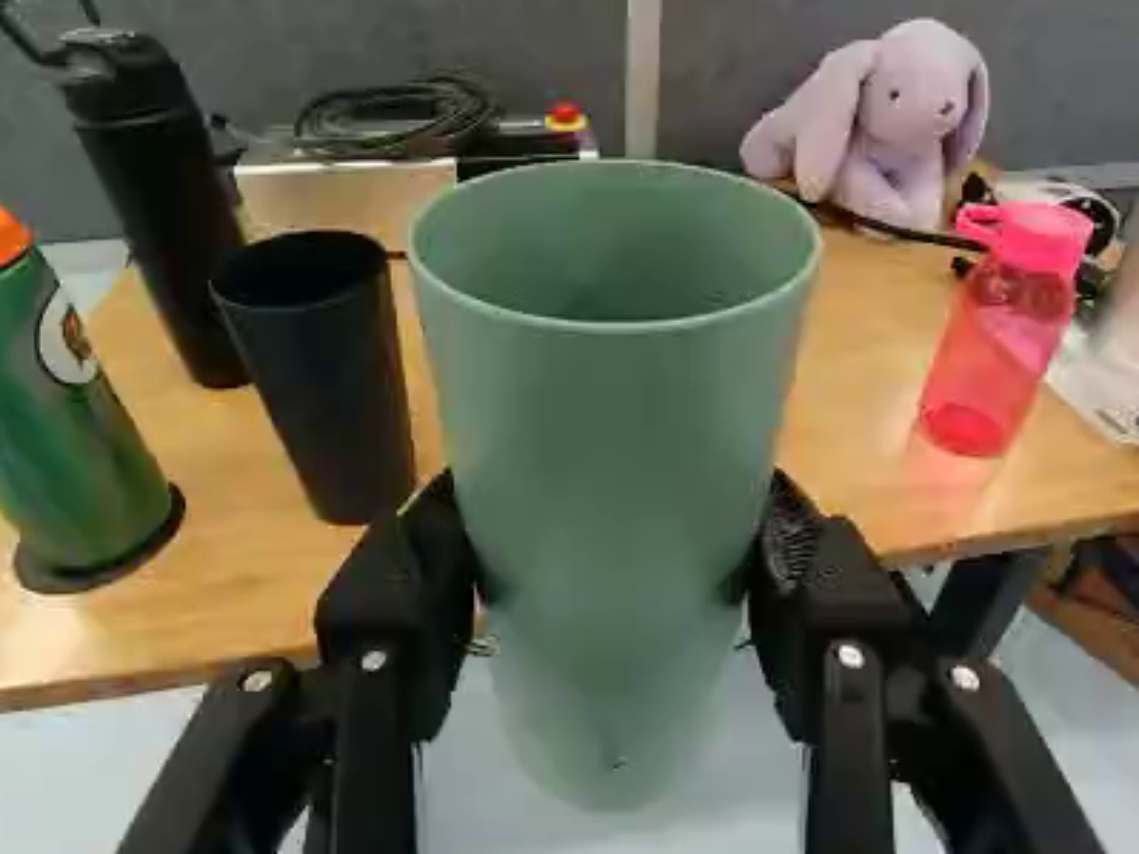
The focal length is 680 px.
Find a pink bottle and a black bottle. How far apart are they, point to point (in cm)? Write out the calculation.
Pink bottle: at (1011, 315), depth ≈ 42.3 cm
Black bottle: at (144, 129), depth ≈ 42.0 cm
Difference across the image ≈ 55.1 cm
Depth difference = 42.3 − 42.0 = 0.3 cm
Distance = √(difference across the image² + depth difference²) = √(55.1² + 0.3²) = 55.1 cm
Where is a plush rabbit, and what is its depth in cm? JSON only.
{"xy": [892, 109], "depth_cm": 67.9}
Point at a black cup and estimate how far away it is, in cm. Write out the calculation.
Location: (341, 335)
Edges: (263, 402), (397, 346)
Size in the image = √((397 − 263)² + (402 − 346)²) = 145 px
Actual size ≈ 7.4 cm
Distance = focal length × actual size / size in the image = 680 × 7.4 / 145 = 34.7 cm
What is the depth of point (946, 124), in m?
0.673
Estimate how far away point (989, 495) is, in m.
0.459
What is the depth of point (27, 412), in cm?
32.9
